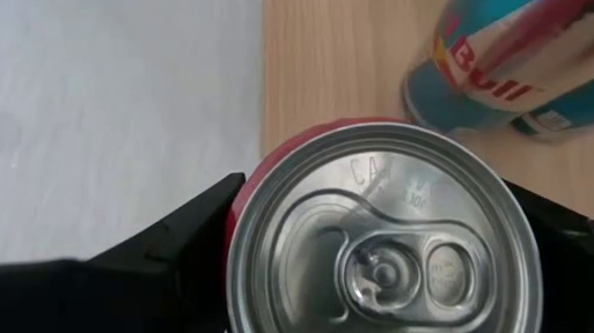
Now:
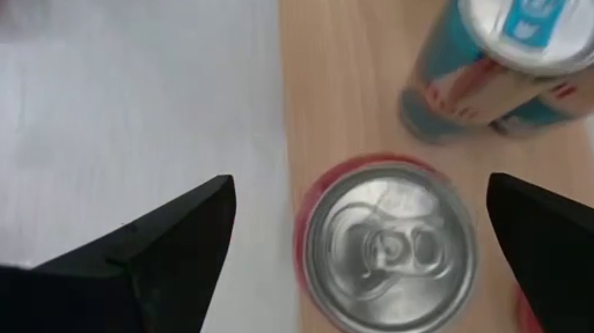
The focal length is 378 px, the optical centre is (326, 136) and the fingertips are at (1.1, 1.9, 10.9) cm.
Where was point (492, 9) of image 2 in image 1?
out of view
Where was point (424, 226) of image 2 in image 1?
[446, 236]
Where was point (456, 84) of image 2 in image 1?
[502, 39]
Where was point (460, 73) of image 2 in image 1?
[517, 16]
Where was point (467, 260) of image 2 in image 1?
[517, 295]
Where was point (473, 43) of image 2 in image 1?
out of view
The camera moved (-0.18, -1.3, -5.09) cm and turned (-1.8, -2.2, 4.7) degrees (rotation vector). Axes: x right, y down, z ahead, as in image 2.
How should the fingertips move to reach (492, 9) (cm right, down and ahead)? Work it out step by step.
In image 1: out of view, so can't triangulate
Depth by eye ≈ 12.0 cm
Right of the camera = (x - centre x) × depth / focal length = (492 - 326) × 12.0 / 378 = 5.3 cm
Down from the camera = (y - centre y) × depth / focal length = (9 - 136) × 12.0 / 378 = -4.0 cm
From the fingertips = (right, down, depth) - fingertips = (5.3, -4.0, 12.0) - (1.1, 1.9, 10.9) = (4.2, -5.9, 1.1) cm
Would closing now pinch that exact spot? no
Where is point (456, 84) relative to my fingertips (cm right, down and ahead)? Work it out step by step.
In image 1: (502, 39)
Lens distortion: small
Without the rotation = (502, 39) rotated by (1.8, 2.2, -4.7) degrees = (512, 9)
Disparity in y = 9 - 84 = -75 px
Pixels from centre = 9 - 136 = -127 px
Depth = (focal length × move down - pixels from centre × move ahead) / disparity = (378 × (-1.3) - (-127) × (-5.09)) / (-75) = (-491.4 - 646.43) / (-75) = -1137.83 / (-75) = 15.2 cm
Right of the camera = (x - centre x) × depth / focal length = (456 - 326) × 15.2 / 378 = 5.2 cm
Down from the camera = (y - centre y) × depth / focal length = (84 - 136) × 15.2 / 378 = -2.1 cm
From the fingertips = (right, down, depth) - fingertips = (5.2, -2.1, 15.2) - (1.1, 1.9, 10.9) = (4.1, -4.0, 4.3) cm
Would closing now pinch that exact spot? no
